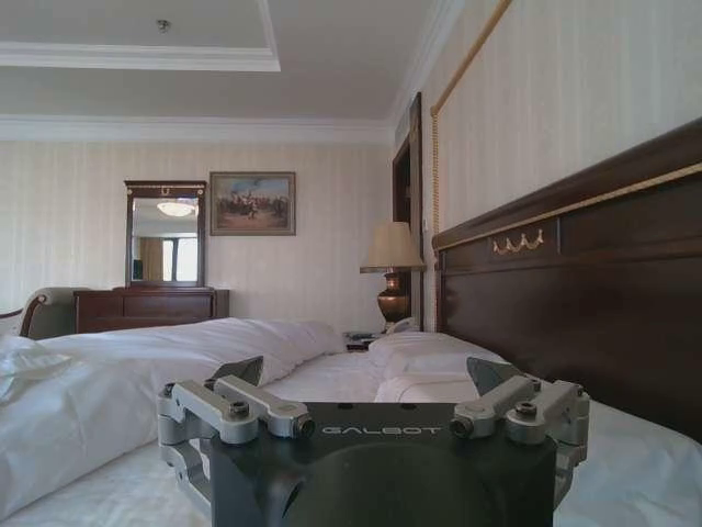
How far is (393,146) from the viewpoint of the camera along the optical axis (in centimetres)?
396.5

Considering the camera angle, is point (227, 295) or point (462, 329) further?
point (227, 295)

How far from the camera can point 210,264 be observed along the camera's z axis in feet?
12.584

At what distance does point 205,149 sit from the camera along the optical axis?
3.875m

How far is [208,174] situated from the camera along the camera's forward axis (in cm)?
386.1

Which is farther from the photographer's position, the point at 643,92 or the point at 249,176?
the point at 249,176

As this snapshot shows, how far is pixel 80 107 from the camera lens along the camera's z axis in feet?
11.765

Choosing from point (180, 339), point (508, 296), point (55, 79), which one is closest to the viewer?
point (180, 339)

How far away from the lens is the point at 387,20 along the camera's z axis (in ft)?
8.110

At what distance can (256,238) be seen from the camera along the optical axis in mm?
3869

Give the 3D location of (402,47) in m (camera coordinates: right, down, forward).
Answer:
(0.359, -1.416, 2.758)

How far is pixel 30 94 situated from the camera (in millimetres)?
3355

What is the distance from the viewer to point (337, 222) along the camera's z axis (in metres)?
3.912

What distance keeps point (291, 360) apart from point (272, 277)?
2324 mm

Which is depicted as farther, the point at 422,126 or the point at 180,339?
the point at 422,126

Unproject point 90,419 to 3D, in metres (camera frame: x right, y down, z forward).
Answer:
(-0.463, 0.277, 0.773)

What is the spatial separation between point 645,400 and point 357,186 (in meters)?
3.303

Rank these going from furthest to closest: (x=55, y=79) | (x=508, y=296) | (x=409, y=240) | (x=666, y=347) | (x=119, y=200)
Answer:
(x=119, y=200) → (x=55, y=79) → (x=409, y=240) → (x=508, y=296) → (x=666, y=347)

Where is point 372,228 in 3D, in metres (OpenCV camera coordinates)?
(0.237, -0.348, 3.921)

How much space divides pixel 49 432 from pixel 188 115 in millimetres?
3583

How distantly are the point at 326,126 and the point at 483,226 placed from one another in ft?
8.842

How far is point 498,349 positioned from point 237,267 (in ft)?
9.187

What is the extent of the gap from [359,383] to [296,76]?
2.467 metres
